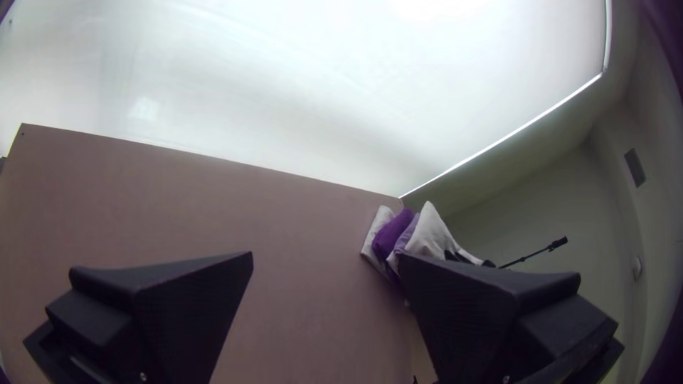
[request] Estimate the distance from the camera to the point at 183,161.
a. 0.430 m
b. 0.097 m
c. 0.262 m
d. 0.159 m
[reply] a
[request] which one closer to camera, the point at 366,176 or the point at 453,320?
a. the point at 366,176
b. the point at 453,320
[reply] b
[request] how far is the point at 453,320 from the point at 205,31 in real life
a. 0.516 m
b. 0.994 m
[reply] a
